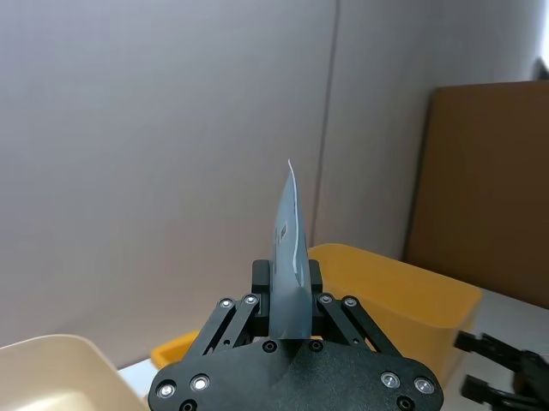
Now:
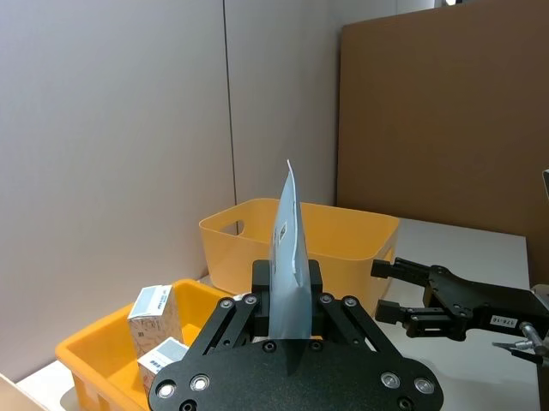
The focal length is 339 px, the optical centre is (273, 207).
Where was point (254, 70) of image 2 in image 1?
[348, 124]
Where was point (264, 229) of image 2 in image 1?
[335, 274]
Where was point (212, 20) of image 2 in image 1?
[320, 78]
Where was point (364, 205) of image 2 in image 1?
[436, 266]
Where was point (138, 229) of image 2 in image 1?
[226, 256]
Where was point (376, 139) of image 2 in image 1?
[457, 202]
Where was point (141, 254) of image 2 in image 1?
[224, 279]
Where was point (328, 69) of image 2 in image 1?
[416, 128]
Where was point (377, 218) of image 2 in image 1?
[456, 285]
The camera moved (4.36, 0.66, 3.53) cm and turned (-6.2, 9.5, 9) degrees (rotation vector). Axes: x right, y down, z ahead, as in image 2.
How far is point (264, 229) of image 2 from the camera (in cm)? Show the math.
Match in image 1: (335, 274)
Lens distortion: small
Corrected for the turn = (335, 274) rotated by (6.2, -9.5, -9) degrees = (284, 230)
Parallax in x = 284 - 264 = 20 px
Pixels from centre = 284 - 273 = 11 px
Depth = (focal length × move right - pixels from centre × move ahead) / parallax = (339 × 4.36 - 11 × 3.53) / 20 = (1478.04 - 38.83) / 20 = 1439.21 / 20 = 72.0 cm
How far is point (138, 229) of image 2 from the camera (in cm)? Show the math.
Match in image 1: (226, 256)
Lens distortion: small
Corrected for the turn = (226, 256) rotated by (6.2, -9.5, -9) degrees = (174, 232)
Parallax in x = 174 - 138 = 36 px
Pixels from centre = 174 - 273 = -99 px
Depth = (focal length × move right - pixels from centre × move ahead) / parallax = (339 × 4.36 - (-99) × 3.53) / 36 = (1478.04 - (-349.47)) / 36 = 1827.51 / 36 = 50.8 cm
